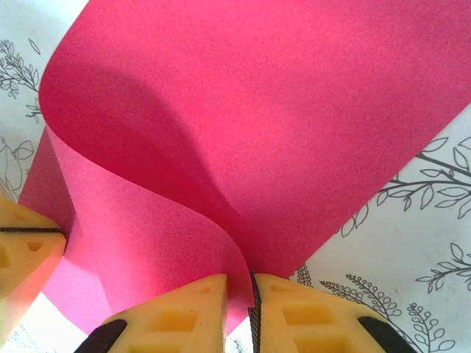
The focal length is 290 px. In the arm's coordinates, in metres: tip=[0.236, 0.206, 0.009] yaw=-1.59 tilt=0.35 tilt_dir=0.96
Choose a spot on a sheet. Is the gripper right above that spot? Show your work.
Sheet: pixel (257, 110)
Going straight down, the gripper lands at: (241, 285)
Error right in the image: about 0.006 m
Error up in the image: about 0.056 m
Image right, in the arm's axes = (cos(yaw), sin(yaw)) = (cos(-1.59), sin(-1.59)) = (-0.019, -1.000)
Image up, in the arm's axes = (-sin(yaw), cos(yaw)) = (1.000, -0.019)
Move = error right * image right + error up * image up = 0.006 * (-0.019, -1.000) + 0.056 * (1.000, -0.019) = (0.056, -0.007) m
Target = tip + move = (0.236, 0.206) + (0.056, -0.007) = (0.292, 0.199) m
Length of the move = sqrt(0.056^2 + (-0.007)^2) = 0.056 m
Lined up (within 0.02 m)? 0.056 >= 0.02, so no
